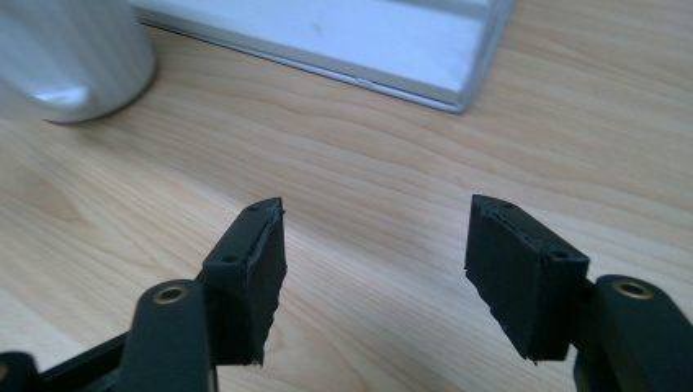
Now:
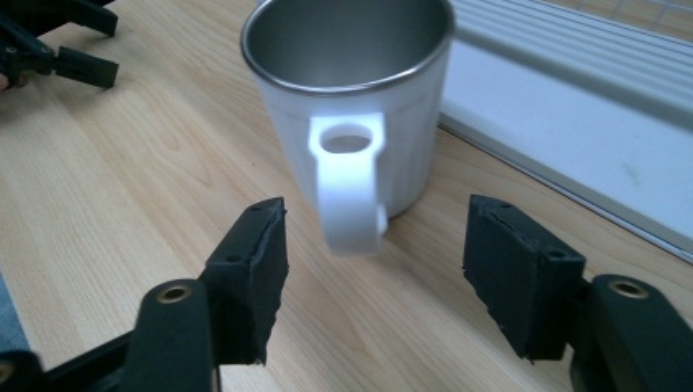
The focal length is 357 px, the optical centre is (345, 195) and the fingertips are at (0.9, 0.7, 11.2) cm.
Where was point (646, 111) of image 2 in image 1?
out of view
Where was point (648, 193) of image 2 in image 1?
[327, 38]
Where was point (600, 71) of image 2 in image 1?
out of view
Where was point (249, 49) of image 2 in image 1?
out of view
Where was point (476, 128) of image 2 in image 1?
[187, 17]
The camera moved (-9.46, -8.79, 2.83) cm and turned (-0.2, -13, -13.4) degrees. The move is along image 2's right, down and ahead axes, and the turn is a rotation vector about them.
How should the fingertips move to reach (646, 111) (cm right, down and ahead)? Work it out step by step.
In image 1: out of view, so can't triangulate
Estimated depth ~ 20.8 cm
Right of the camera ~ 17.7 cm
Down from the camera ~ -4.9 cm
Offset = (right, down, depth) - fingertips = (17.7, -4.9, 20.8) - (0.9, 0.7, 11.2) = (16.8, -5.6, 9.6) cm
Is that point where the fingertips would close? no
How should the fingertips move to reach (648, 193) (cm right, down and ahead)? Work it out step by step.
In image 1: (327, 38)
Lens distortion: small
Corrected for the turn = (327, 38) rotated by (0.2, 13, 13.4) degrees = (446, 42)
Parallax in x = 446 - 648 = -202 px
Pixels from centre = 446 - 345 = 101 px
Depth = (focal length * move right - pixels from centre * move ahead) / parallax = (357 * (-9.46) - 101 * 2.83) / (-202) = (-3377.22 - 285.83) / (-202) = -3663.05 / (-202) = 18.1 cm
Right of the camera ~ 15.5 cm
Down from the camera ~ -0.1 cm
Offset = (right, down, depth) - fingertips = (15.5, -0.1, 18.1) - (0.9, 0.7, 11.2) = (14.6, -0.8, 6.9) cm
Is that point where the fingertips would close? no
